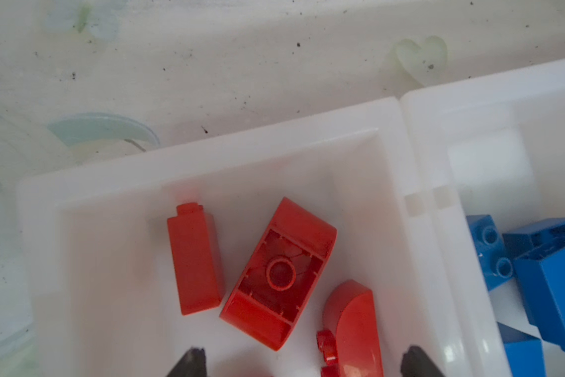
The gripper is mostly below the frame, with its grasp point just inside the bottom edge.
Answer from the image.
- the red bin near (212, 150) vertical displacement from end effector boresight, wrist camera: 48 millimeters up
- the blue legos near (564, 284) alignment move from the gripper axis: 117 millimeters right, 20 millimeters down
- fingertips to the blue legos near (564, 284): 130 millimeters
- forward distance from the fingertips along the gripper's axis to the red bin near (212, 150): 37 millimeters
